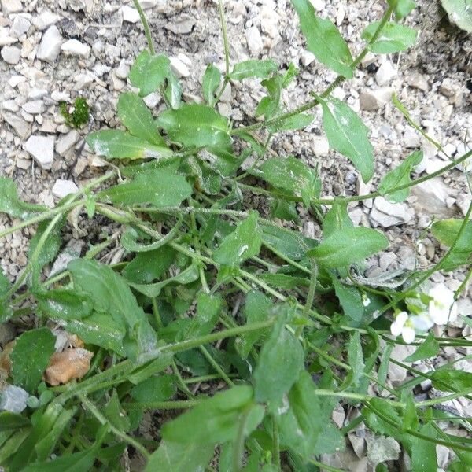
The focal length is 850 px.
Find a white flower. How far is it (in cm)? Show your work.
Position in the image: (442, 304)
Endpoints: (440, 283), (445, 323)
Size in the image = √((445 - 440)² + (323 - 283)²) = 40 px
Physical size ≈ 1.1 cm
Depth = focal length · physical size / size in the image = 850 · 1.1 / 40 = 23.4 cm
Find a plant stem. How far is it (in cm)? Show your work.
Position in the image: (326, 91)
Endpoints: (233, 134), (392, 11)
Size in the image = √((392 - 233)² + (134 - 11)²) = 201 px
Physical size ≈ 5.7 cm
Depth = focal length · physical size / size in the image = 850 · 5.7 / 201 = 24.1 cm
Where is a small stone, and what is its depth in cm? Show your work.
Position in the image: (433, 197)
Endpoints: (419, 183), (449, 217)
Size in the image = √((449 - 419)² + (217 - 183)²) = 45 px
Physical size ≈ 1.6 cm
Depth = focal length · physical size / size in the image = 850 · 1.6 / 45 = 30.2 cm
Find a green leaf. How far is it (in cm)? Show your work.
Position in the image: (116, 304)
Endpoints: (79, 259), (153, 351)
Size in the image = √((153 - 79)² + (351 - 259)²) = 118 px
Physical size ≈ 3.2 cm
Depth = focal length · physical size / size in the image = 850 · 3.2 / 118 = 23.1 cm
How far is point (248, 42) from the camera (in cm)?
29.4
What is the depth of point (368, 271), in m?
0.292
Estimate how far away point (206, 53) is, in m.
0.292
